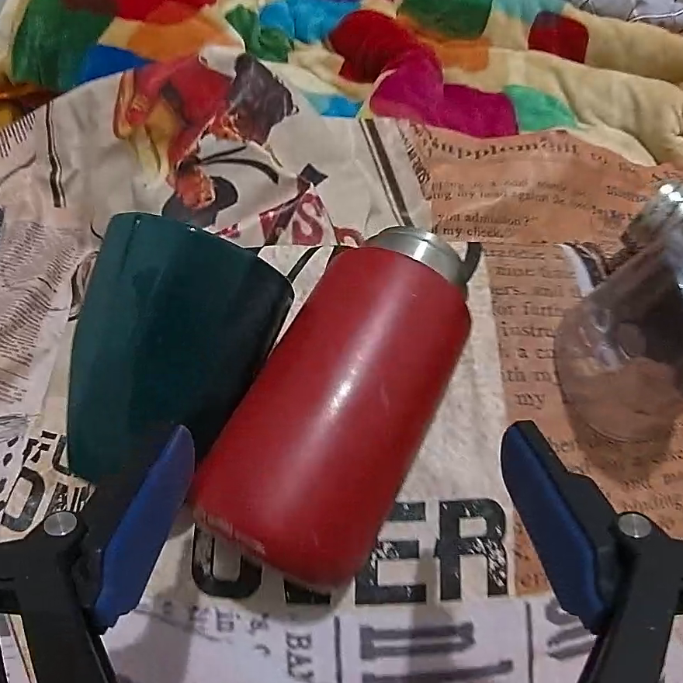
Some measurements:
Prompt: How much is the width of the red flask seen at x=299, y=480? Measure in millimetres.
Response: 56

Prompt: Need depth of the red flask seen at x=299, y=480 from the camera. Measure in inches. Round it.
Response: 5

